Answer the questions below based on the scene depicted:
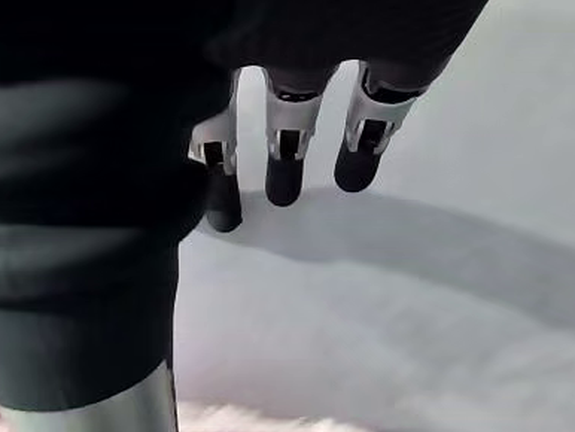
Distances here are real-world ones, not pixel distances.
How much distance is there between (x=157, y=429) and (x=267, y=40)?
6.3 cm

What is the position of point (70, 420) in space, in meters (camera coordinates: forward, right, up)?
(0.055, -0.030, -0.028)

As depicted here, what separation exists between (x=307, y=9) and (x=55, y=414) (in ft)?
0.221

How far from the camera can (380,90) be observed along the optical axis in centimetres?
13.4

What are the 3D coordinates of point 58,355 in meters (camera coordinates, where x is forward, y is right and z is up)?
(0.054, -0.030, -0.018)

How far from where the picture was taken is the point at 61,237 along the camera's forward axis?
0.167ft

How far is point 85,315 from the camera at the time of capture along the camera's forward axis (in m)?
0.055

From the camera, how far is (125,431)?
6.1 centimetres

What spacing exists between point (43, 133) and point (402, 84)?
0.302 feet

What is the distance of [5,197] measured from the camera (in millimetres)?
45

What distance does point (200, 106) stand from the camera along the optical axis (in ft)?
0.190

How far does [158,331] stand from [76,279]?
17 millimetres

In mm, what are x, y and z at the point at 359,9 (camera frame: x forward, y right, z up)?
(74, 10, 30)

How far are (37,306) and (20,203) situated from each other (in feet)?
0.045

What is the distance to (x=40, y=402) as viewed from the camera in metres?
0.054

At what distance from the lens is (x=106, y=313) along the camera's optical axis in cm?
5.6

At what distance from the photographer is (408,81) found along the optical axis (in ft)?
0.374
